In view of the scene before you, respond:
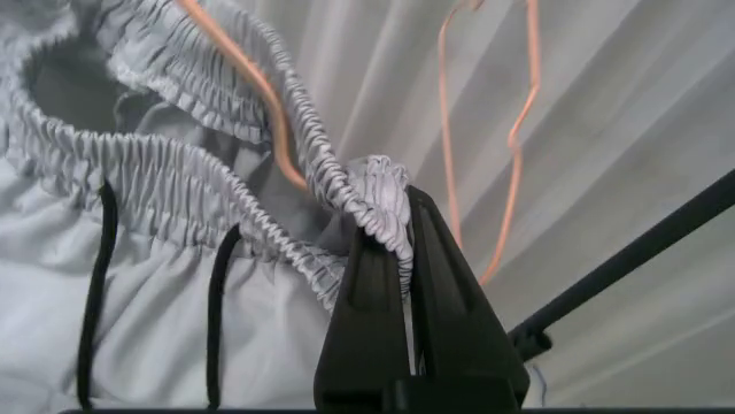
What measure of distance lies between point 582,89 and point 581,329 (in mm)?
727

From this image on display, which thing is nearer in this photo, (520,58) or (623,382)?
(520,58)

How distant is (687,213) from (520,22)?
669 millimetres

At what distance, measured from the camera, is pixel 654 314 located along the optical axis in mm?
967

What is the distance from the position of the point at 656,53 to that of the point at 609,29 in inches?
4.04

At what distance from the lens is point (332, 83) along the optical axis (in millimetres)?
1183

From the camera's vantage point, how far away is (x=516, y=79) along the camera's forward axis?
89.5 centimetres

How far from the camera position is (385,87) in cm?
109.3

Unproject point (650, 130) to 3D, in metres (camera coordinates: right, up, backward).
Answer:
(0.612, 0.160, -0.785)

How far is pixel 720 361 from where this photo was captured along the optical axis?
90.0cm

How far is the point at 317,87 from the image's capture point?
3.983 ft

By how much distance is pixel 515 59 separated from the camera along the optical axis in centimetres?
87.7

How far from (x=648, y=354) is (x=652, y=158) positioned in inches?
21.12

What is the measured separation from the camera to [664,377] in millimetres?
1002

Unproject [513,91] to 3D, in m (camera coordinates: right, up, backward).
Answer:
(0.367, 0.280, -0.909)

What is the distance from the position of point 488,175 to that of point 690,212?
2.346 ft

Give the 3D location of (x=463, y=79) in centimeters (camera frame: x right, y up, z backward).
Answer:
(25.7, 32.5, -96.3)

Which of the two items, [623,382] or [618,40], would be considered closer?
[618,40]

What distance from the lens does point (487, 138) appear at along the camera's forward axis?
100.3 cm

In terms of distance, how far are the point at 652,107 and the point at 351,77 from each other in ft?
2.508

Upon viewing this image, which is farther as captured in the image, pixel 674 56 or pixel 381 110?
pixel 381 110
